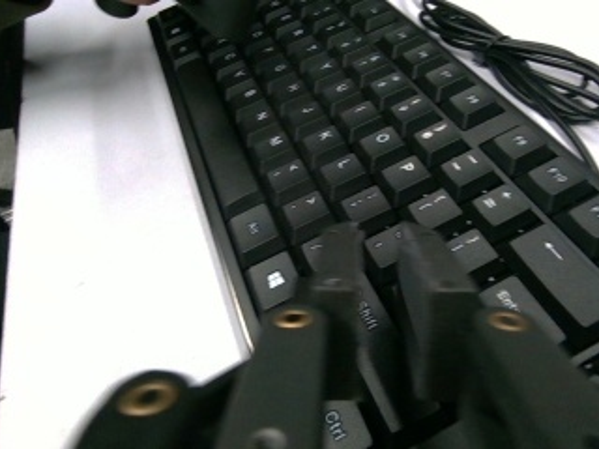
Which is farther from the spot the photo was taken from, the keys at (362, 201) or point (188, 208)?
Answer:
Point (188, 208) is more distant.
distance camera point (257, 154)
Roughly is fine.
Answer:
169 mm from the camera.
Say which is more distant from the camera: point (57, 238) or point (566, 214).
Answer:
Point (57, 238) is further.
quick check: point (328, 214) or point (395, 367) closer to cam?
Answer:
Going with point (395, 367).
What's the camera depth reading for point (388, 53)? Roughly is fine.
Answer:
I'd estimate 190 mm.
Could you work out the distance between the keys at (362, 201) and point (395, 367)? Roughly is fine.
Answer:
They're about 59 mm apart.
